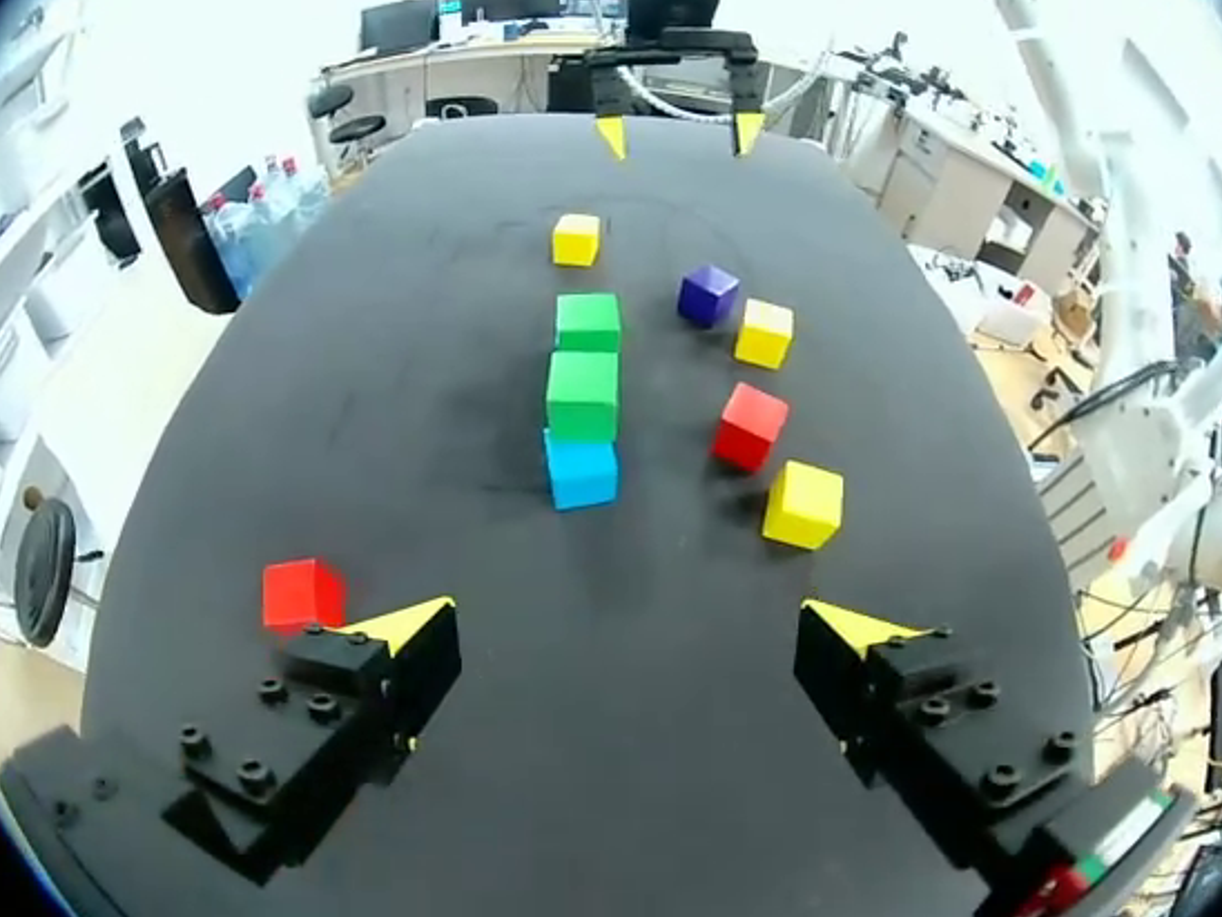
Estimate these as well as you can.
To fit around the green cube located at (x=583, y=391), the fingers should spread three centimetres.
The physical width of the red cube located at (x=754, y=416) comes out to three centimetres.
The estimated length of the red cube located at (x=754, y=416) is four centimetres.
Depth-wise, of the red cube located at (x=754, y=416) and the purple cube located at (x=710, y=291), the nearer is the red cube.
